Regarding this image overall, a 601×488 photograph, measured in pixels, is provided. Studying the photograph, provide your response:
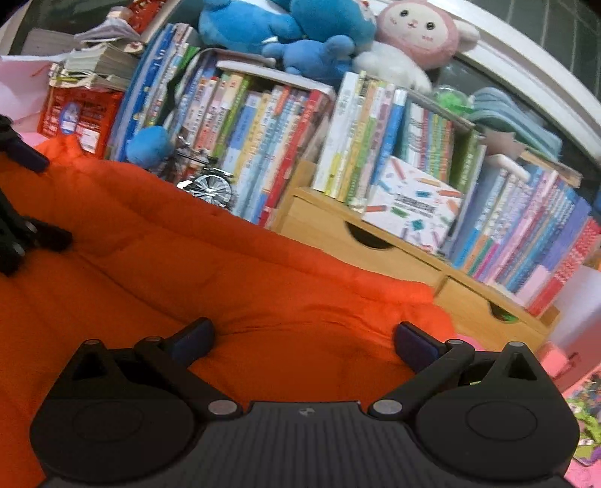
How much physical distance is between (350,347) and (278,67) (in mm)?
423

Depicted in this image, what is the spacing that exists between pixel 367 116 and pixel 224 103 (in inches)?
8.79

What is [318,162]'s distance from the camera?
414mm

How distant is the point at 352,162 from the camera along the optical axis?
402 mm

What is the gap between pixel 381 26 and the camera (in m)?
0.355

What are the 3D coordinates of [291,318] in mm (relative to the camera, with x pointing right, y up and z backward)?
(-7, -28, -127)

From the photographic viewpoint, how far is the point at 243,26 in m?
0.325

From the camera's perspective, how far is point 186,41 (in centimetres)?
33.7

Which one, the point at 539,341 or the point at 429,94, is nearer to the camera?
the point at 539,341

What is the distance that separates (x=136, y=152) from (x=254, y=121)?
193mm

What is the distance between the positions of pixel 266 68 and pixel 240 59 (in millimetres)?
57

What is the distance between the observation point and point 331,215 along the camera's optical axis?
35.9cm

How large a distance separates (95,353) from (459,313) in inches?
15.62

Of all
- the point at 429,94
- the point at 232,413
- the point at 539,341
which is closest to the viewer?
the point at 232,413

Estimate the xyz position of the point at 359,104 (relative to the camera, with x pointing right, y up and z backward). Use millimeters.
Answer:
(80, 232, -375)

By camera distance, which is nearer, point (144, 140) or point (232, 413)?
point (232, 413)

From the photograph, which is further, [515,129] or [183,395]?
[515,129]

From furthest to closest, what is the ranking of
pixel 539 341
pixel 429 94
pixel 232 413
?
pixel 429 94
pixel 539 341
pixel 232 413

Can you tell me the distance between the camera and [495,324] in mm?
334

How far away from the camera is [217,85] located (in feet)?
1.223

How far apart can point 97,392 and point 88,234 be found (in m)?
0.147

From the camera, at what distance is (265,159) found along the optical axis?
0.399m

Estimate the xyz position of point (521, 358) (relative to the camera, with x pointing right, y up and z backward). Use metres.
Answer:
(0.071, -0.033, -0.068)
